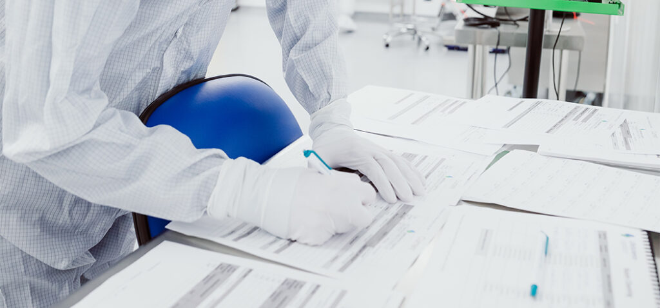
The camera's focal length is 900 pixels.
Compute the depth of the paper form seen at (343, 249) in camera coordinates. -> Looks like 1000 millimetres.
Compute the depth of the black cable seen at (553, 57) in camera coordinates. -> Looks like 2229 millimetres.
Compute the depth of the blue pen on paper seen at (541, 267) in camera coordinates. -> Looks like 951 millimetres.
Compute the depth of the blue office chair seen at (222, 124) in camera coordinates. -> Looks like 1242 millimetres.
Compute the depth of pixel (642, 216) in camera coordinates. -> Looks like 1048 millimetres.
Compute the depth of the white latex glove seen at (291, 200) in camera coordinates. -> Looks like 1013 millimetres.
